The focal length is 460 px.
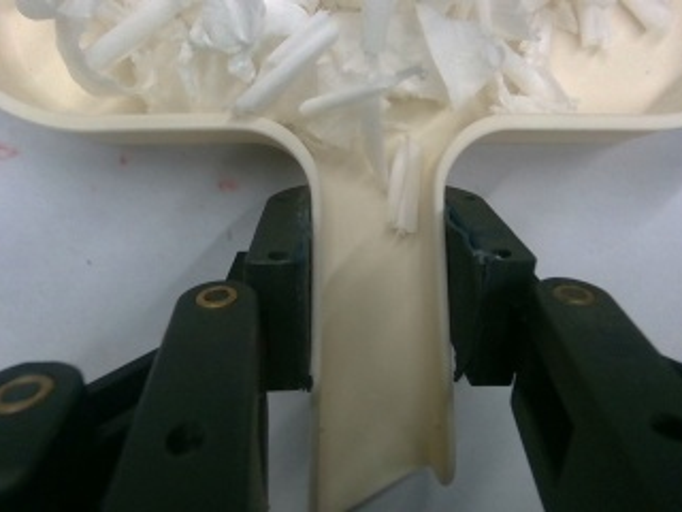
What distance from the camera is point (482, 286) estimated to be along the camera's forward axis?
0.06 meters

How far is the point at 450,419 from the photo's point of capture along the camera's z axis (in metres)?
0.08

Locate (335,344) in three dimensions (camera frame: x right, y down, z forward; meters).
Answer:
(-0.001, 0.017, 0.087)

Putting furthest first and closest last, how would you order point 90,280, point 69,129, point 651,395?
point 90,280, point 69,129, point 651,395

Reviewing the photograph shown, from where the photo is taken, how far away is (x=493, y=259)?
0.206 ft

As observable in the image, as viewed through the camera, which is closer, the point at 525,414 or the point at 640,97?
the point at 525,414

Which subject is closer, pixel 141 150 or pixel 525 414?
pixel 525 414

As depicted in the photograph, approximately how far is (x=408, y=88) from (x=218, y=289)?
52mm

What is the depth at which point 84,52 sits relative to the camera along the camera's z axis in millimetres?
84

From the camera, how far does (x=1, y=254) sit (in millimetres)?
105

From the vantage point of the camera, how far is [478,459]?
0.11 metres

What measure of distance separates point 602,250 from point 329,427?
76mm

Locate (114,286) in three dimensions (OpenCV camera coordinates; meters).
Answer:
(-0.052, 0.007, 0.105)

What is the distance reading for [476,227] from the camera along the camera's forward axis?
0.07m

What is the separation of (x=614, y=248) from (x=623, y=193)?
0.044 feet

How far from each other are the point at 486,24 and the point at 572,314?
60 millimetres

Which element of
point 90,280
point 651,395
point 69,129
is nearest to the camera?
point 651,395

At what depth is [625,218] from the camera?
4.30 inches

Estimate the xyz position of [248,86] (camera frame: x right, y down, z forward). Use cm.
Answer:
(-1.7, -3.1, 8.3)

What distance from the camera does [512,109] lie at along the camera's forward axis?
8.9cm

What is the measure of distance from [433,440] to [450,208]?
42mm

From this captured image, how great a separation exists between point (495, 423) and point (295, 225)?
7.0 cm

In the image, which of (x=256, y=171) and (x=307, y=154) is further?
(x=256, y=171)
